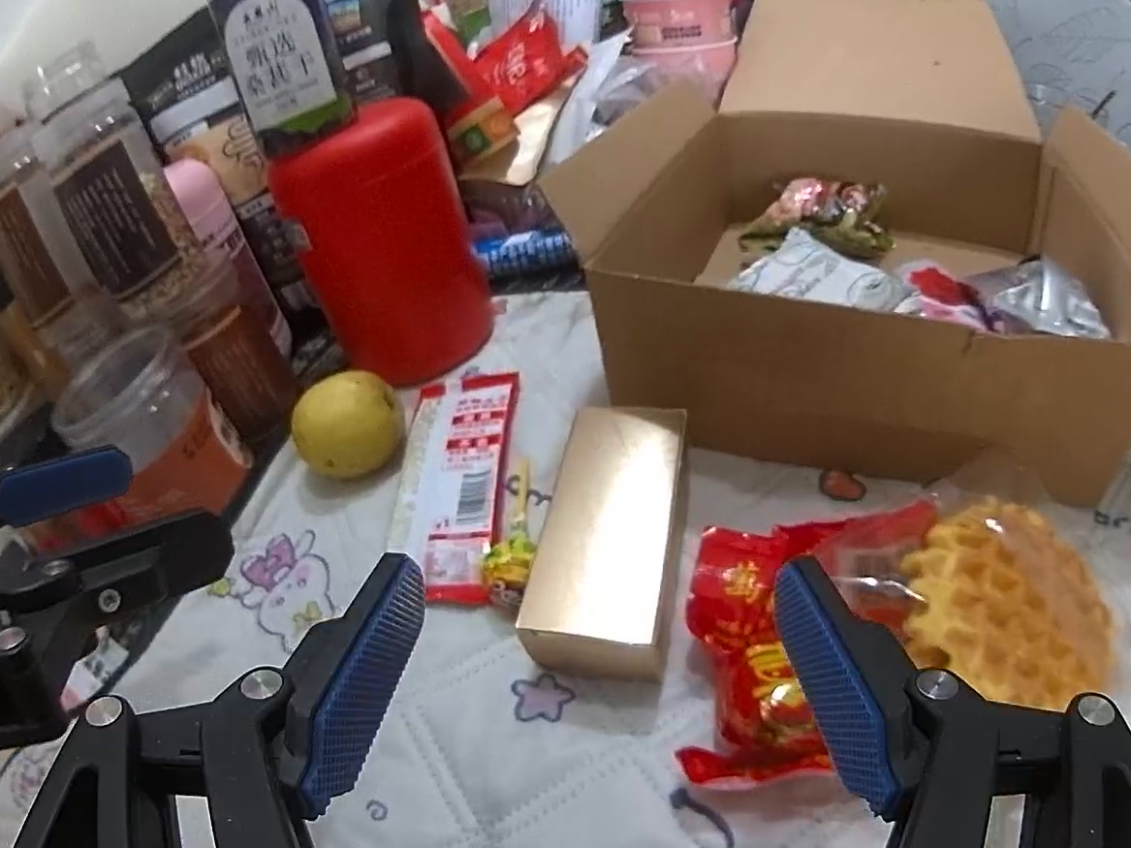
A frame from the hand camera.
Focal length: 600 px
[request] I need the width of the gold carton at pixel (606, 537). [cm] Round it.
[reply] About 5 cm, judging by the image.
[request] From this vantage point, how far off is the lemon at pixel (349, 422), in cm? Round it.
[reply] It's 26 cm away.
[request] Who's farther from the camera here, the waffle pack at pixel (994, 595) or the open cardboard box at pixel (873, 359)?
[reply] It would be the open cardboard box.
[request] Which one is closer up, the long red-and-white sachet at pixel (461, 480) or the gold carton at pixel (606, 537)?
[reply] That would be the gold carton.
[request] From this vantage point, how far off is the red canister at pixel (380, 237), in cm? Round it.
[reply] About 28 cm.
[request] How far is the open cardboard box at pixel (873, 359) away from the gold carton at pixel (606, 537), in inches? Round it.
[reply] I'd say 4 in.
